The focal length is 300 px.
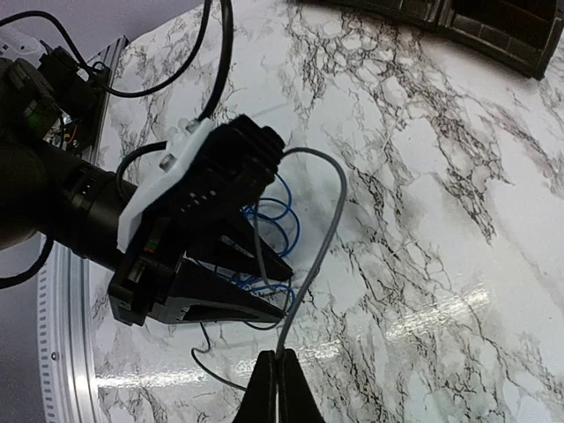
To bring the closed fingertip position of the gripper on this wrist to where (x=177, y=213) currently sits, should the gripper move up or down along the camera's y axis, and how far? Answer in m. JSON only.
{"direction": "up", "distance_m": 0.050}

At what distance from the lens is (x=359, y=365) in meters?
0.187

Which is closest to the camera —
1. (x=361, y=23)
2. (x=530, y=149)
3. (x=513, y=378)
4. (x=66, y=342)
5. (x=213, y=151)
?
(x=213, y=151)

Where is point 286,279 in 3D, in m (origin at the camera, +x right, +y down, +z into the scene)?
(0.009, 0.050, 0.213)

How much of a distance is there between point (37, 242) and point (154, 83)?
30.2 cm

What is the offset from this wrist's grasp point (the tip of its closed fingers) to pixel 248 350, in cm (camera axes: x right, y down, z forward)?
(-2.2, 5.6, 12.2)

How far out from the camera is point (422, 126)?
241mm

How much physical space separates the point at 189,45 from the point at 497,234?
46.6cm

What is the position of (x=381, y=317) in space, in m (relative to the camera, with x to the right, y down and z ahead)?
(0.075, 0.076, 0.196)

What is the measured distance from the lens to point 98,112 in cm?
41.8

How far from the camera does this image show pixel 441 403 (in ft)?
0.515

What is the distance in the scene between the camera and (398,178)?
23.1 cm

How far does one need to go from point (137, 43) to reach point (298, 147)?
449 millimetres

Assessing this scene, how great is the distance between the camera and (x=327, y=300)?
21.2cm

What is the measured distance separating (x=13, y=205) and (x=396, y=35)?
1.235 feet

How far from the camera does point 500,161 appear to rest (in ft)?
0.674

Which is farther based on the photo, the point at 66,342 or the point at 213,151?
the point at 66,342

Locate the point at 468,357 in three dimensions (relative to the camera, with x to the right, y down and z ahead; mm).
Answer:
(134, 102, 163)

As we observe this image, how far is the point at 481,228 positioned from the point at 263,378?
0.661ft

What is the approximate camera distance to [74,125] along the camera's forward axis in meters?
0.413

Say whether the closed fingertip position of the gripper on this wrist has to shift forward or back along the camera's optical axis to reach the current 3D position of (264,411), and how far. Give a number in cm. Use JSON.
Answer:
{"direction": "back", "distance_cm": 3.3}

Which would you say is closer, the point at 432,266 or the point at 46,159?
the point at 46,159

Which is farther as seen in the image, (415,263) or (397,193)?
(397,193)

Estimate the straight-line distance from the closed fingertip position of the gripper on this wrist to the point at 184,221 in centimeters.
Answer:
7.2

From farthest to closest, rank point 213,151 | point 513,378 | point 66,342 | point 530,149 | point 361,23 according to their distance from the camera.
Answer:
1. point 361,23
2. point 66,342
3. point 530,149
4. point 513,378
5. point 213,151

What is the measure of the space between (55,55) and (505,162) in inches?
21.90

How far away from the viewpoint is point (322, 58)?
12.17 inches
